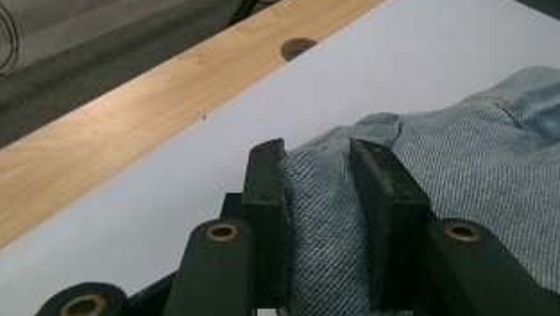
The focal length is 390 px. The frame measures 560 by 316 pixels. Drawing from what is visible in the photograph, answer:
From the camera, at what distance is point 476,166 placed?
0.335ft

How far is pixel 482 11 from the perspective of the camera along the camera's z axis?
45.2cm

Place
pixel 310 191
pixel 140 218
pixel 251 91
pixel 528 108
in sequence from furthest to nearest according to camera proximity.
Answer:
pixel 251 91 > pixel 140 218 > pixel 528 108 > pixel 310 191

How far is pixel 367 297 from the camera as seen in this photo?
8.4 centimetres

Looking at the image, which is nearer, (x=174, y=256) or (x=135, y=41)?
(x=174, y=256)

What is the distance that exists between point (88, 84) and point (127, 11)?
43.0cm

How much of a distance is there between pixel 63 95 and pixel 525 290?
145.1 cm

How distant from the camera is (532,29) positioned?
0.437m

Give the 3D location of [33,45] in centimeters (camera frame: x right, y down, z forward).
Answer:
(-90.6, -41.3, 141.7)

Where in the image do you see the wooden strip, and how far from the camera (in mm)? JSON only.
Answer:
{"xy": [76, 166], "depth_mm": 316}

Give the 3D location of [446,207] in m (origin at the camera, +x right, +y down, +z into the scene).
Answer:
(0.042, 0.013, 0.099)

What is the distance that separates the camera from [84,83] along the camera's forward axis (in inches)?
51.80

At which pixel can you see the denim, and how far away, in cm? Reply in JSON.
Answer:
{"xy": [328, 247], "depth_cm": 8.7}

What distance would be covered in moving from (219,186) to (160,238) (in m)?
0.056

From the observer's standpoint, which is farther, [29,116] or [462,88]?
[29,116]

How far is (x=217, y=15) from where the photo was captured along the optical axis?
62.47 inches

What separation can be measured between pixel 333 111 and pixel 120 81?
117.1cm

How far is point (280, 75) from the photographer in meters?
0.367

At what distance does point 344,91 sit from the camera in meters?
0.359
